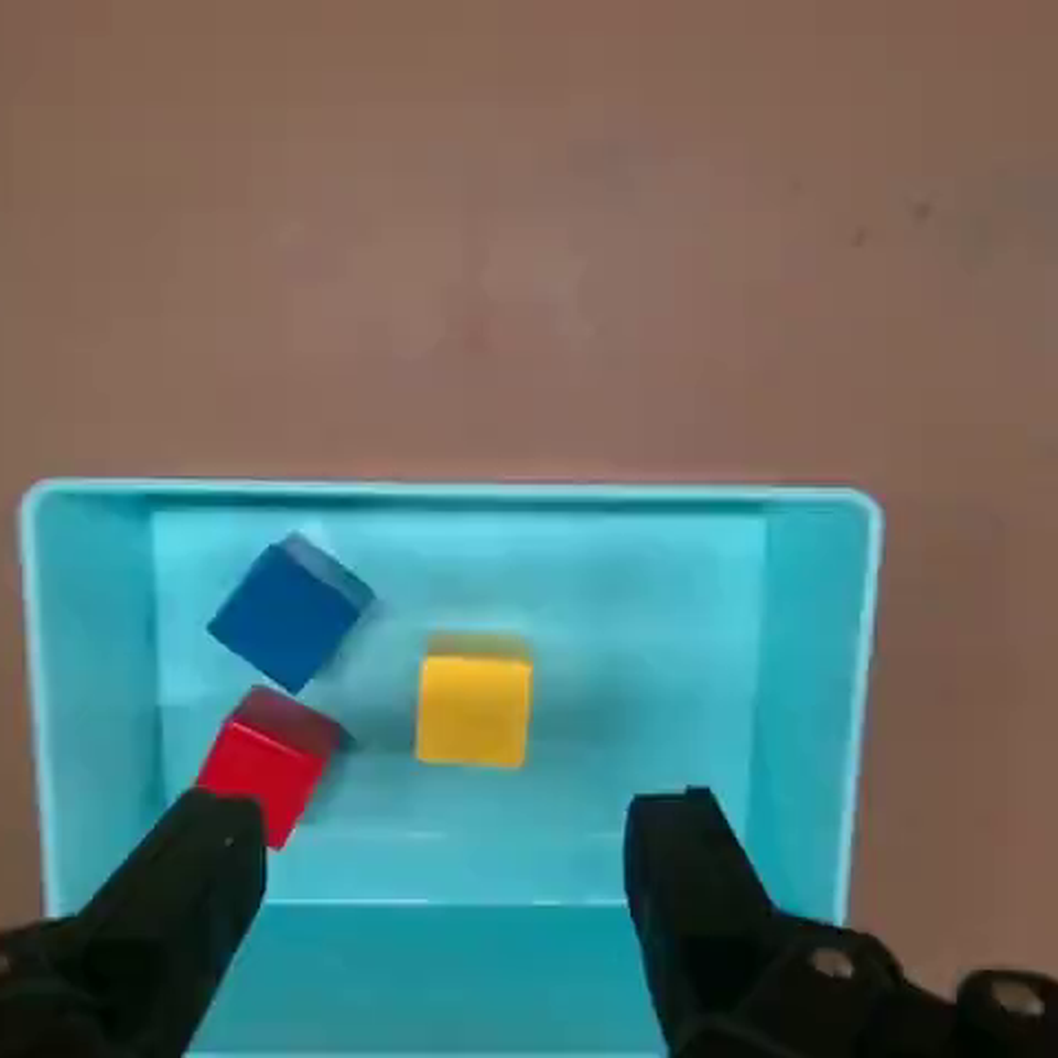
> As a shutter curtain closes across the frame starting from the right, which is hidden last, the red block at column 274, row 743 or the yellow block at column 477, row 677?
The red block.
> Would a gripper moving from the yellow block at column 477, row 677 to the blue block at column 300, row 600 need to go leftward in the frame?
Yes.
